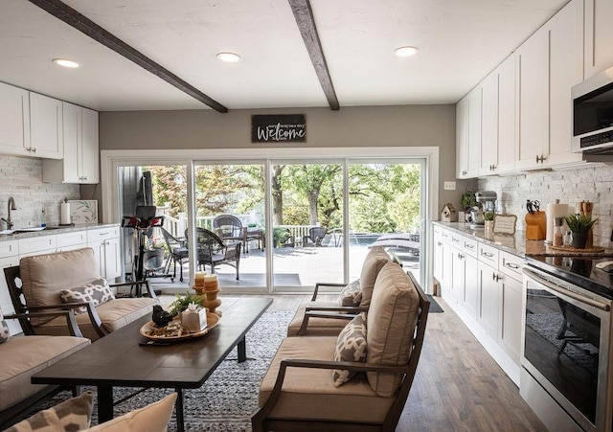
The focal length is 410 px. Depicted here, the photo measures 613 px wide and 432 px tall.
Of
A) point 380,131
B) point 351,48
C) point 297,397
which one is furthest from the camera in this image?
point 380,131

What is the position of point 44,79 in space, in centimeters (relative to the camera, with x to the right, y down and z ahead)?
(-256, -133, 397)

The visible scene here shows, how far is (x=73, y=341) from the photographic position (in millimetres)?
2539

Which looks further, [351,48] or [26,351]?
[351,48]

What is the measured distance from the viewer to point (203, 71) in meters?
3.75

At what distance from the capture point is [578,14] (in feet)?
7.79

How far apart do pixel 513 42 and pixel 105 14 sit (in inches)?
115

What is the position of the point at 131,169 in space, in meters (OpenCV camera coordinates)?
(-2.40, -0.64, 5.58)

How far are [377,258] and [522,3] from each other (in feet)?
5.93

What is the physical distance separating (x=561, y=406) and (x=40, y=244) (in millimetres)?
4441

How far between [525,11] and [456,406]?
2.53 metres

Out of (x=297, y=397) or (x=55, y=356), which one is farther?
(x=55, y=356)

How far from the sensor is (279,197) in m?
5.47

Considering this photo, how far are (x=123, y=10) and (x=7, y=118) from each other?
7.87ft

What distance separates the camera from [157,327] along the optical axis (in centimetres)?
241

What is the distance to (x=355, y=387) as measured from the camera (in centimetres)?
185

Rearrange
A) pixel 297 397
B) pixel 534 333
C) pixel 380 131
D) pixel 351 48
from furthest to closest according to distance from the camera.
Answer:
pixel 380 131 → pixel 351 48 → pixel 534 333 → pixel 297 397

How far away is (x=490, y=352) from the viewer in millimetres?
3301

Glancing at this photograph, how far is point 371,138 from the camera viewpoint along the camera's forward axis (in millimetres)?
5215

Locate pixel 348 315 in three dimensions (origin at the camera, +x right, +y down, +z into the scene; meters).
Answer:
(0.25, 0.61, 2.47)

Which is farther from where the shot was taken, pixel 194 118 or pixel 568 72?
pixel 194 118

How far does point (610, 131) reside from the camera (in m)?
2.02

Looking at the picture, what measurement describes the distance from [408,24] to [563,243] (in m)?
1.81
